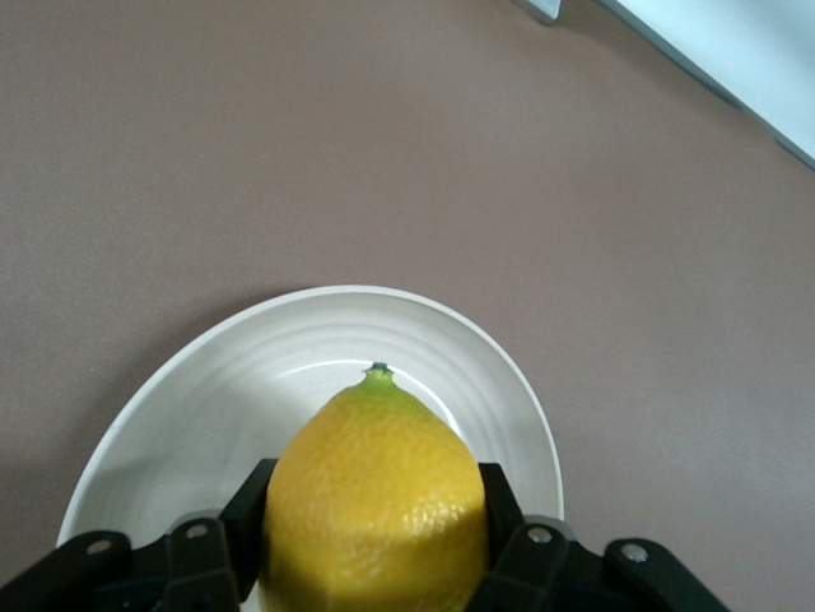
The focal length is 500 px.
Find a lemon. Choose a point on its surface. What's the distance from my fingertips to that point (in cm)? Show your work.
Where the fingertips would meet: at (380, 498), depth ≈ 16.4 cm
Lemon: at (377, 497), depth ≈ 11.3 cm
Forward = object depth - fingertip depth = 11.3 - 16.4 = -5.1 cm
Right of the fingertips ≈ 0.3 cm
Down from the fingertips ≈ -2.0 cm
Straight-line distance = sqrt(forward^2 + right^2 + down^2) = sqrt((-5.1)^2 + 0.3^2 + (-2.0)^2) = 5.5 cm
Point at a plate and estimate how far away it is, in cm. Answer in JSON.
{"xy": [205, 421], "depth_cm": 17.5}
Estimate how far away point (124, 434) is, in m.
0.151
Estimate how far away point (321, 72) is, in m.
0.219
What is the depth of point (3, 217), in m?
0.162
